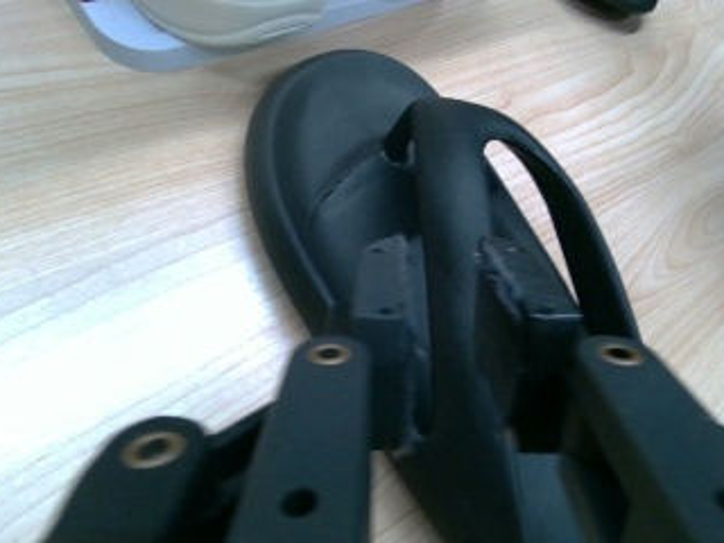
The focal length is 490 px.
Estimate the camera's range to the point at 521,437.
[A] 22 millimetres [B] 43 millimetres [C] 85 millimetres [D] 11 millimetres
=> [C] 85 millimetres
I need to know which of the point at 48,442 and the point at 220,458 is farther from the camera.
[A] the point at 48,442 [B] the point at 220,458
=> [A] the point at 48,442
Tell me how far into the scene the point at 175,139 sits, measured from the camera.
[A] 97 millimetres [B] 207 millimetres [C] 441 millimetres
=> [B] 207 millimetres
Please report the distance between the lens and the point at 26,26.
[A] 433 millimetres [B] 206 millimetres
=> [B] 206 millimetres
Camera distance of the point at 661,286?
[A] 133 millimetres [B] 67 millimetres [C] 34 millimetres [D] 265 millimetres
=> [D] 265 millimetres
